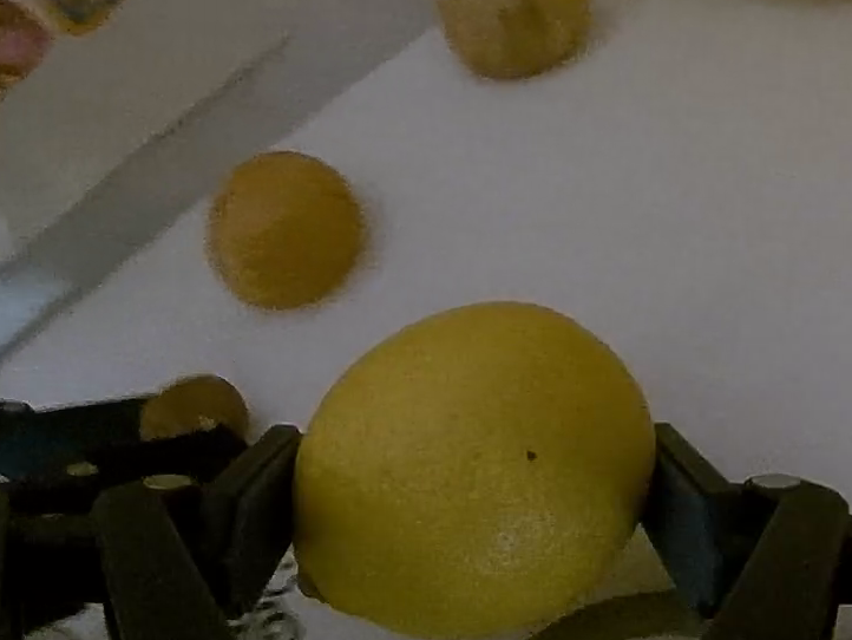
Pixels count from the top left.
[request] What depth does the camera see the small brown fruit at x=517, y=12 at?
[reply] Close to 0.280 m.
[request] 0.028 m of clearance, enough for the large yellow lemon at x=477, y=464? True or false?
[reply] False
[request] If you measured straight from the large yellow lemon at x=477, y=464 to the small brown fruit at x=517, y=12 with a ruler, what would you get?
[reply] It's about 0.196 m.
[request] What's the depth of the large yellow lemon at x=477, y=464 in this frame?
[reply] It's 0.113 m away.
